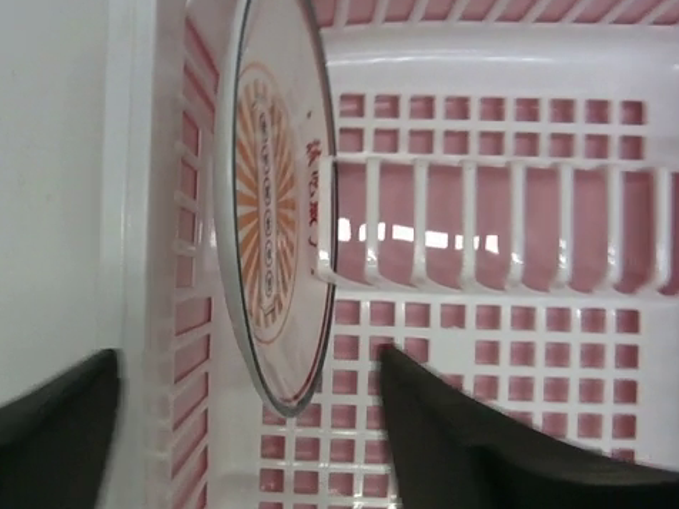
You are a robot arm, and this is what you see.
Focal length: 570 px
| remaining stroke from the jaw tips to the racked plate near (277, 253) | 3.3 in |
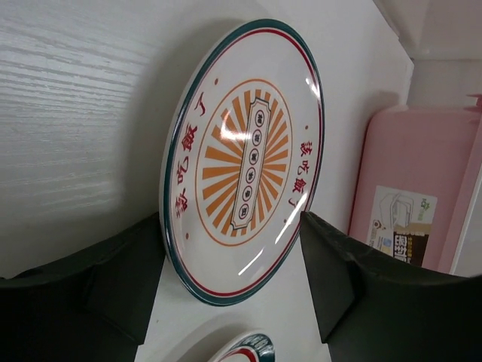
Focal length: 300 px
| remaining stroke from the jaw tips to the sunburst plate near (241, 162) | 1.9 in |
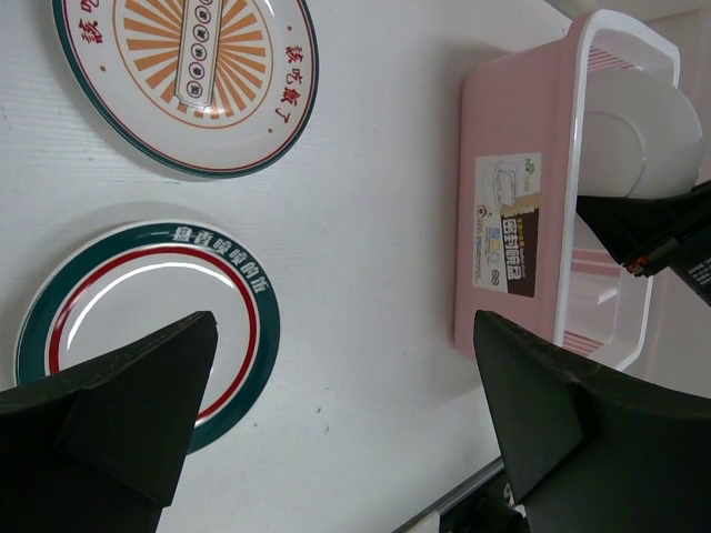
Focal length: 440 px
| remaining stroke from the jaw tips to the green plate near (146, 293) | 3.8 in |
